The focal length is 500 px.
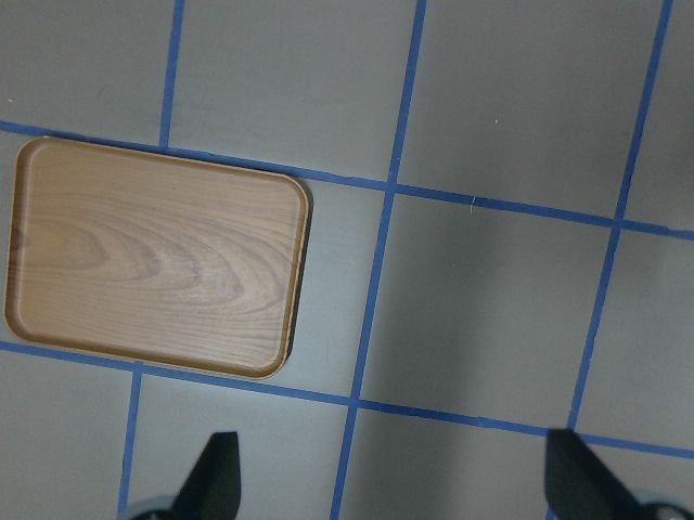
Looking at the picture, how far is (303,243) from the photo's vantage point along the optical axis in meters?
0.530

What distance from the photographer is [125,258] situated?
0.538 metres

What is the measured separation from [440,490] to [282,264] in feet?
1.021

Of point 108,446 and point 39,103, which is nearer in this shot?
point 39,103

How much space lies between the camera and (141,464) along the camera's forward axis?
0.570 metres

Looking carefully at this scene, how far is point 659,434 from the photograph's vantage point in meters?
0.556

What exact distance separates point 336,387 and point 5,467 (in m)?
0.394

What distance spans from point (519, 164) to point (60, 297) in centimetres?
51.2

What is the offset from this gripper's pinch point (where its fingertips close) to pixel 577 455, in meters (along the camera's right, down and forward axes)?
(0.046, -0.008, -0.031)

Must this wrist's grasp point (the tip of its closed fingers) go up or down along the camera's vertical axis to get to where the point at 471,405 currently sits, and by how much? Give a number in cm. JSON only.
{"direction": "down", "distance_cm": 10.4}

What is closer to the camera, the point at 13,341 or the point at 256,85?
the point at 256,85

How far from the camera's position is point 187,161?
52.6 cm

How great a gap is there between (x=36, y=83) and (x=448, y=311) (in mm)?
496

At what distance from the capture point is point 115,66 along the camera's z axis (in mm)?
517

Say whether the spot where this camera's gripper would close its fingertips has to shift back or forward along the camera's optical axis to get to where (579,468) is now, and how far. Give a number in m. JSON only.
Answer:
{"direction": "back", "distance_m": 0.036}

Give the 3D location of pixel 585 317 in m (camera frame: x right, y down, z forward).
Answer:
(0.252, 0.064, 0.541)

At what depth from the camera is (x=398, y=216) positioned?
53.1cm

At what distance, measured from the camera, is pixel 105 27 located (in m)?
0.513

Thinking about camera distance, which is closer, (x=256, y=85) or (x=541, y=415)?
(x=256, y=85)

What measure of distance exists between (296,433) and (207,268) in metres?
0.210

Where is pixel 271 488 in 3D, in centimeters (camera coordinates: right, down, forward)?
(-9.1, 26.1, 57.1)

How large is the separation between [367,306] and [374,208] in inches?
4.16

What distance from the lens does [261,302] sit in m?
0.542

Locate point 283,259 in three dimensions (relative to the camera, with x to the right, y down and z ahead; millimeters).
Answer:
(-73, 0, 537)

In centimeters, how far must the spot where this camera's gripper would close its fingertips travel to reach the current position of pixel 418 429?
42.4
